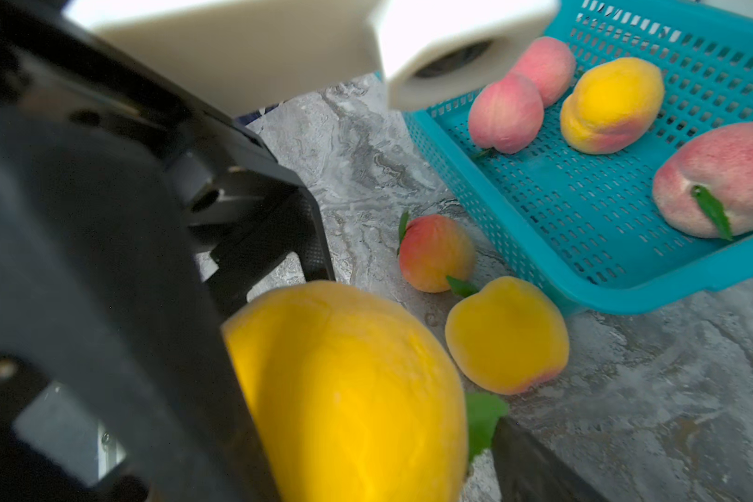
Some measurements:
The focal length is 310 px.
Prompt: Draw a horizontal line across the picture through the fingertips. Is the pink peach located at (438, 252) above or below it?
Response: In the picture, the pink peach located at (438, 252) is above the fingertips.

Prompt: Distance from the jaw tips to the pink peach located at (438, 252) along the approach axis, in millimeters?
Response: About 176 millimeters, forward only.

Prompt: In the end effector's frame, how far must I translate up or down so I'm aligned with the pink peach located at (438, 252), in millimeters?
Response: The TCP, moving up or down in the tool frame to center on the pink peach located at (438, 252), needs to go 24 millimeters down.

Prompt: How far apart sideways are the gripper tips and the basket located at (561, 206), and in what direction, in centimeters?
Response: Roughly 22.3 centimeters right for the basket located at (561, 206).

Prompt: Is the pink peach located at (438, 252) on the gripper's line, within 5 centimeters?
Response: no

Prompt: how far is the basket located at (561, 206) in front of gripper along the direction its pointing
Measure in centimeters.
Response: Around 24.8 centimeters forward.

